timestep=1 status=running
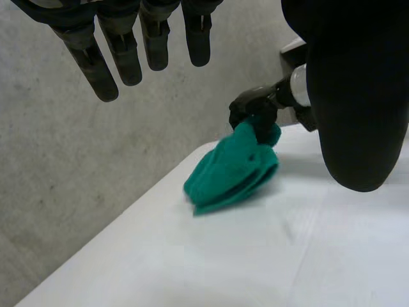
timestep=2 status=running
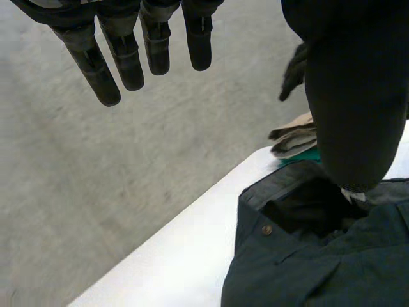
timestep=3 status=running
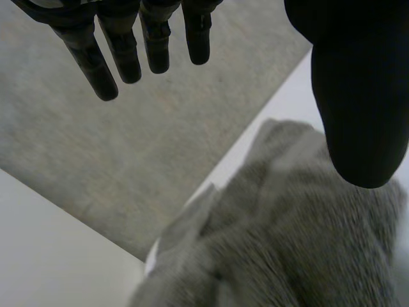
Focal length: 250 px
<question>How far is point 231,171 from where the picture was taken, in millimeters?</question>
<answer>409 millimeters</answer>
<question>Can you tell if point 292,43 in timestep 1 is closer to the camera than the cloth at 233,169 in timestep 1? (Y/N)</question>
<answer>N</answer>
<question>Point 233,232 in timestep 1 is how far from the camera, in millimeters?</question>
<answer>417 millimeters</answer>
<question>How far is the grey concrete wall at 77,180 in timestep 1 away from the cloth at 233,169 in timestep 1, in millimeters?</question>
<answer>416 millimeters</answer>
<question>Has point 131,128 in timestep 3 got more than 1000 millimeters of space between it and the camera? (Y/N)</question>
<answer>N</answer>
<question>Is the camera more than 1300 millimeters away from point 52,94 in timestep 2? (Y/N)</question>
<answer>N</answer>
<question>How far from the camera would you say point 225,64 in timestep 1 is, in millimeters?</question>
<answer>1161 millimeters</answer>
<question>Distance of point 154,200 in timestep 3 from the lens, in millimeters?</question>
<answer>473 millimeters</answer>
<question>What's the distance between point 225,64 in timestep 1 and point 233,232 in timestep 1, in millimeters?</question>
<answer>925 millimeters</answer>
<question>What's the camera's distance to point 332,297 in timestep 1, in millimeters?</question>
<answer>256 millimeters</answer>
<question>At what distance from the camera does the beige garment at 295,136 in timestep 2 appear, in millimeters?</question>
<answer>633 millimeters</answer>
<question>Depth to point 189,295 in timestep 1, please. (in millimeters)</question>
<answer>337 millimeters</answer>
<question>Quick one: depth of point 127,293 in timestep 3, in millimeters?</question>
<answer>351 millimeters</answer>
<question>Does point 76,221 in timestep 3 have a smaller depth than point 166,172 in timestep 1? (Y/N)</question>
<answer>Y</answer>
